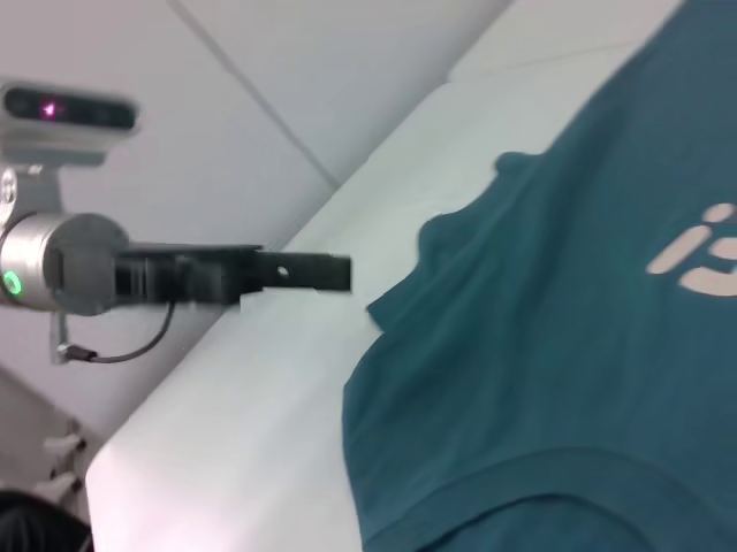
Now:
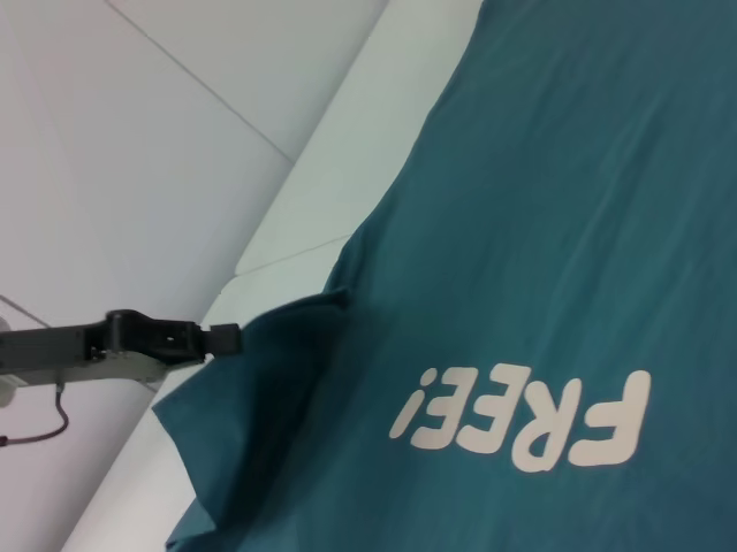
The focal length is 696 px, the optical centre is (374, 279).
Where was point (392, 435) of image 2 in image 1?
[650, 270]
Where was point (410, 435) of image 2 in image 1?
[680, 273]
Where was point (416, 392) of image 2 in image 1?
[692, 229]
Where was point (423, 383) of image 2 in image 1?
[707, 219]
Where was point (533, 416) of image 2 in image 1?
out of view
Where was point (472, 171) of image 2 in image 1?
out of view
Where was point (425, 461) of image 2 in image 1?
[699, 305]
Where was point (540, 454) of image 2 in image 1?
out of view
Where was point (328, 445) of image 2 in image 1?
[555, 266]
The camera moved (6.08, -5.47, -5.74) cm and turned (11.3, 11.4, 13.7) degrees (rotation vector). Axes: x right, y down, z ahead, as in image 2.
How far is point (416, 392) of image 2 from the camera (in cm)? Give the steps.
In image 1: (692, 229)
Lens distortion: small
Corrected for the turn = (692, 229) rotated by (-11.3, -11.4, -13.7) degrees = (533, 311)
Disparity in x = 533 - 416 = 117 px
Pixels from centre = 533 - 374 = 159 px
Depth = (focal length × move right - pixels from centre × move ahead) / disparity = (696 × 6.08 - 159 × (-5.74)) / 117 = (4231.68 - (-912.66)) / 117 = 5144.34 / 117 = 44.0 cm
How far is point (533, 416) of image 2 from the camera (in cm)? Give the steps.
In image 1: out of view, so can't triangulate
Depth ≈ 35.6 cm
